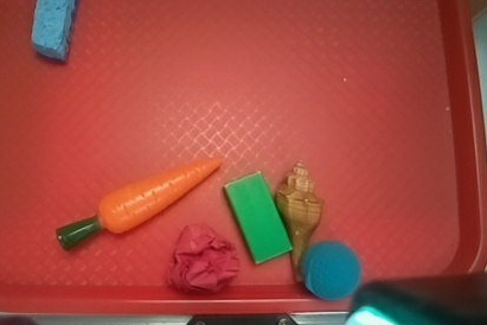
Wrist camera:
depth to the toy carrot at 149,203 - 0.28 meters
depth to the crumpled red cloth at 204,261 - 0.27 meters
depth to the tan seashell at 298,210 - 0.28 meters
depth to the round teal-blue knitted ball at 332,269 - 0.28 meters
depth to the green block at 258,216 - 0.29 meters
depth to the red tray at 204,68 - 0.30 meters
